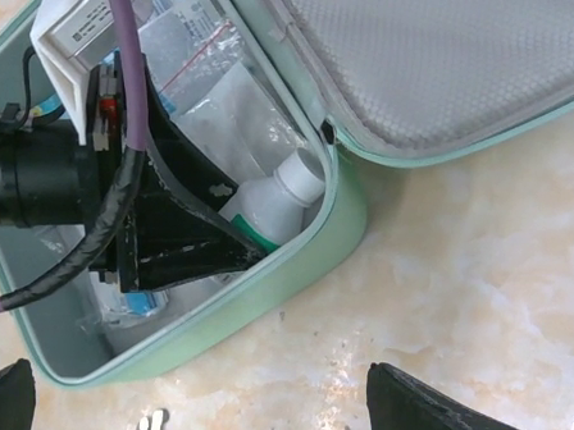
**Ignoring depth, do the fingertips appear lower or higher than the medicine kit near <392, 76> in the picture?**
Lower

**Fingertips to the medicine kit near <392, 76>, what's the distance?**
About 20.0 centimeters

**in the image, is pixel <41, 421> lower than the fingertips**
Yes

